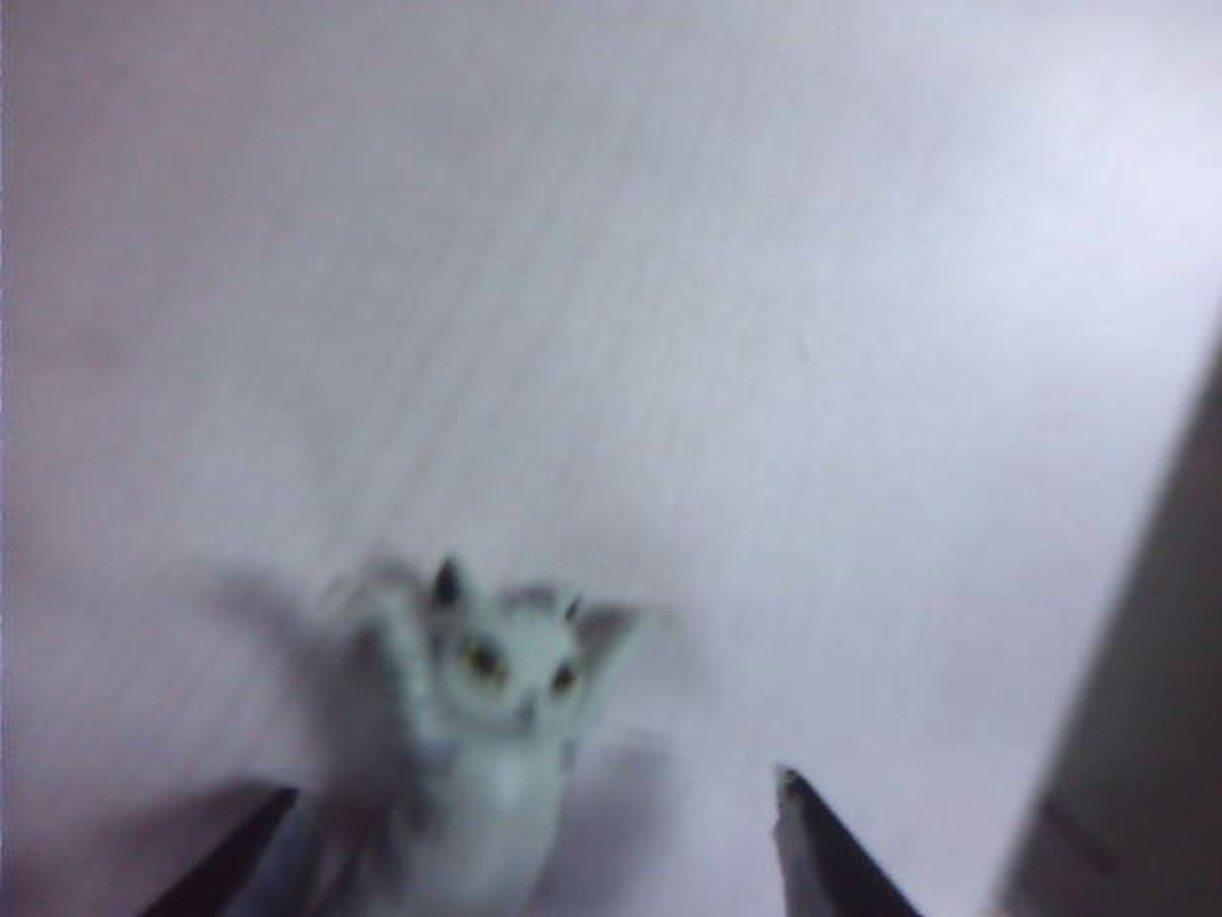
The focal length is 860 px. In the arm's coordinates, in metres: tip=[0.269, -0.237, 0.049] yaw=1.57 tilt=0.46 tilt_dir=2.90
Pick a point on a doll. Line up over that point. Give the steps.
Doll: at (487, 736)
Where the gripper would land: (541, 783)
Error right in the picture: about -0.006 m
Error up in the picture: about 0.006 m
Picture right, in the arm's axes = (cos(yaw), sin(yaw)) = (cos(1.57), sin(1.57)) = (0.001, 1.000)
Picture up, in the arm's axes = (-sin(yaw), cos(yaw)) = (-1.000, 0.001)
Move = error right * picture right + error up * picture up = -0.006 * (0.001, 1.000) + 0.006 * (-1.000, 0.001) = (-0.006, -0.006) m
Target = tip + move = (0.269, -0.237) + (-0.006, -0.006) = (0.263, -0.243) m
Distance to move = sqrt((-0.006)^2 + (-0.006)^2) = 0.008 m
Lined up to begin with (within 0.02 m)? 0.008 < 0.02, so yes
